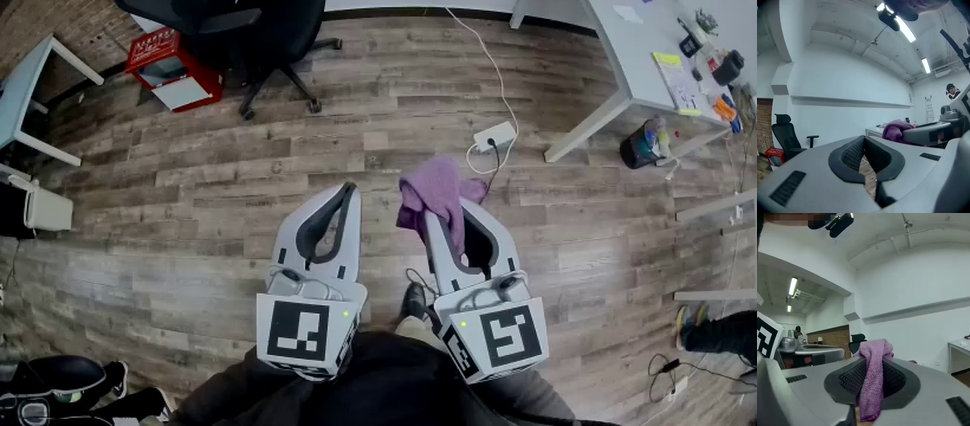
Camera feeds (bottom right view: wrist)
<question>If I'm looking through this camera, how far away is point (874, 385), in centimeters?</question>
<answer>Maybe 7.8 cm.</answer>
<question>how far is point (929, 296) from the purple cloth at (872, 385) in real life
(in centimeters)</question>
<answer>Around 146.4 cm.</answer>
<question>Please report the distance between the lens and point (929, 296). (in centimeters)</question>
<answer>Approximately 88.9 cm.</answer>
<question>Which is at a greater distance from the camera, the purple cloth at (872, 385) or point (893, 262)?</question>
<answer>It would be point (893, 262).</answer>
<question>I want to know how far point (901, 329) is from the camera. (in centimeters)</question>
<answer>Estimated at 128.8 cm.</answer>
<question>From the camera, how far is point (924, 295), in centimeters?</question>
<answer>The camera is 94.8 cm from point (924, 295).</answer>
<question>Of point (813, 330) and point (902, 284), which is a longer way from the camera?</question>
<answer>I think point (813, 330).</answer>
